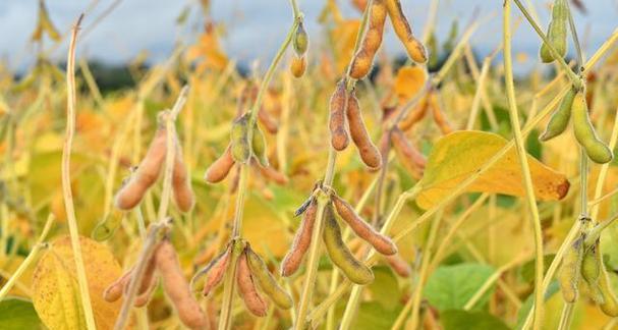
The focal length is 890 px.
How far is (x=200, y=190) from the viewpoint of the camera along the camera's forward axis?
1047 millimetres

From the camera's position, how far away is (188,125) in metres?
1.32

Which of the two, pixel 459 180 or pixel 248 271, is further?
pixel 459 180

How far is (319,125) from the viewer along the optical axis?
5.64 feet

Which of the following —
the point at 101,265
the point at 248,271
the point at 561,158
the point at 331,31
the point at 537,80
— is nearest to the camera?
the point at 248,271

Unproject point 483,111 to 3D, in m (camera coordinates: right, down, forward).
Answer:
(0.22, -0.07, 1.14)

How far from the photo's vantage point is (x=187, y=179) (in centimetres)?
32

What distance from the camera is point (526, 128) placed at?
0.48 meters

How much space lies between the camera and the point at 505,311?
890 millimetres

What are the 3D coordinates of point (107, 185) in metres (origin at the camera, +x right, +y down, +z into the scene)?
(-0.20, 0.02, 0.90)

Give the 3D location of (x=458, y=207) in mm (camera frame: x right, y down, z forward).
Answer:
(174, 49, 1034)

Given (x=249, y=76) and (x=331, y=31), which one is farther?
(x=331, y=31)

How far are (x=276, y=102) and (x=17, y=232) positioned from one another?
22.2 inches

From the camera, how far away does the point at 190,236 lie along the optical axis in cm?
94

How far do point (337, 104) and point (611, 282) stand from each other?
25cm

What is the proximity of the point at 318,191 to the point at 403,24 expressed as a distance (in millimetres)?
79

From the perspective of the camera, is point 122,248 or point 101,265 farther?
point 122,248

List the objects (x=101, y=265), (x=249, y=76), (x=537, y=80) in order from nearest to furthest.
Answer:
(x=101, y=265) < (x=249, y=76) < (x=537, y=80)

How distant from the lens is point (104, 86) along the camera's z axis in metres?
10.9

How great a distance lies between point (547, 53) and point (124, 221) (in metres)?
0.60

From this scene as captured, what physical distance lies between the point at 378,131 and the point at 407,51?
1.63 ft

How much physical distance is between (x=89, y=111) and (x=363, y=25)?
1858 mm

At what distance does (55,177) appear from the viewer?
1.14 meters
